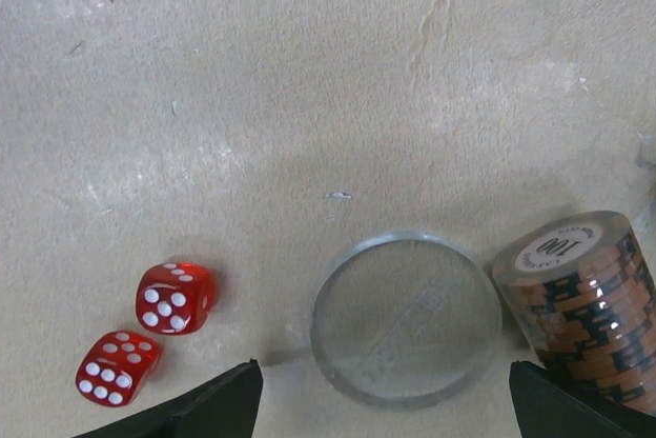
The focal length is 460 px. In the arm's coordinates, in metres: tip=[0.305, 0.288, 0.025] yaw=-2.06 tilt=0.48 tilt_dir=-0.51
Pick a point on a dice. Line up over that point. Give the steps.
Dice: pixel (120, 362)
Going straight down, the gripper lands at: (384, 350)
Offset right in the image ≈ -0.082 m
Offset up in the image ≈ 0.005 m (as if seen from straight overhead; perspective puts the point's pixel below the landing spot)
Image right, in the arm's axes = (cos(yaw), sin(yaw)) = (cos(-2.06), sin(-2.06)) = (-0.470, -0.883)
Image up, in the arm's axes = (-sin(yaw), cos(yaw)) = (0.883, -0.470)
Move = offset right × image right + offset up × image up = -0.082 × (-0.470, -0.883) + 0.005 × (0.883, -0.470) = (0.043, 0.070) m
Target = tip + move = (0.305, 0.288) + (0.043, 0.070) = (0.348, 0.358) m
Distance to move = √(0.043² + 0.070²) = 0.082 m
Lined up to begin with (within 0.02 m)? 0.082 ≥ 0.02, so no
